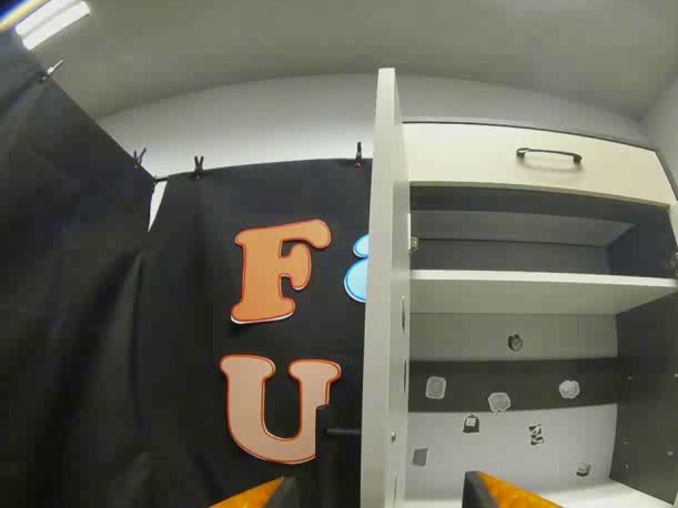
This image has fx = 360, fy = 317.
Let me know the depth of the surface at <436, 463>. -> It's roughly 54.2 cm from the lens.
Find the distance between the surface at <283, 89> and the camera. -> About 218.1 cm from the camera.
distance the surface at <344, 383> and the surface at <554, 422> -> Roughly 48.4 cm in a straight line.
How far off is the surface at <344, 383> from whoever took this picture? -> That's 77.8 cm.
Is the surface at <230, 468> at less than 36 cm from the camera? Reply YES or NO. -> NO
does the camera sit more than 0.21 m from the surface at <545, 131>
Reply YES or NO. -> YES
